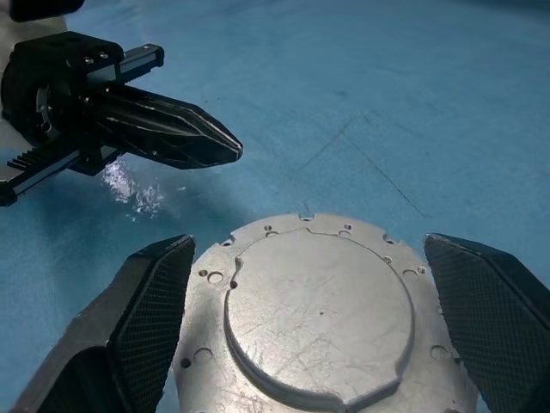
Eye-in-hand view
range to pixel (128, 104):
16 centimetres
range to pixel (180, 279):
9 centimetres
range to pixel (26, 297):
17 centimetres
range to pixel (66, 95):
15 centimetres
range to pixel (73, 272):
18 centimetres
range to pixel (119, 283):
7 centimetres
